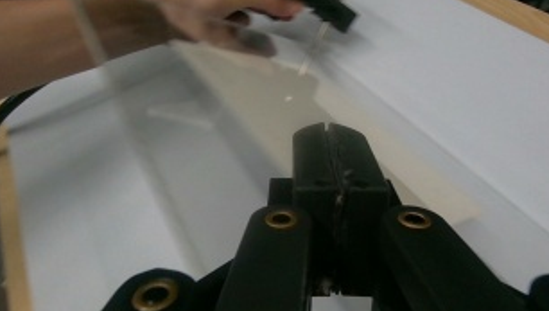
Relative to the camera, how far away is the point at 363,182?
0.08 m

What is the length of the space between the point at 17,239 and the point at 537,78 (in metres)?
0.47

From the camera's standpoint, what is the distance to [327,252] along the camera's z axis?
8.5cm

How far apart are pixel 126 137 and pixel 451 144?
0.957 ft

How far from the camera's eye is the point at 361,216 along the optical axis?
0.08 metres

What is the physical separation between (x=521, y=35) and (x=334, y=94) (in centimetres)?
20.4

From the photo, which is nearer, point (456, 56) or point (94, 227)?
point (94, 227)

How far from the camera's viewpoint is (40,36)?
0.915 ft

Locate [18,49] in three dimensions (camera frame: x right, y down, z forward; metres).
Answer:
(-0.179, -0.074, 0.273)

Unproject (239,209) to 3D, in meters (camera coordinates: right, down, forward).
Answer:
(-0.027, 0.041, 0.303)

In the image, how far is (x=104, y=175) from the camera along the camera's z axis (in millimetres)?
348

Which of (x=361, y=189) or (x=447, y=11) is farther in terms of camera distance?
(x=447, y=11)

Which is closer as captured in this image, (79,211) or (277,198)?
(277,198)

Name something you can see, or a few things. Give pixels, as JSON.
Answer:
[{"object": "clear wall", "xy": [174, 168]}]

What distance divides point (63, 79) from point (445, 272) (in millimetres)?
485

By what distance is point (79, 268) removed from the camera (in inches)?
11.57

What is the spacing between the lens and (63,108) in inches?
16.37

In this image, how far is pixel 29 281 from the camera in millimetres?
294
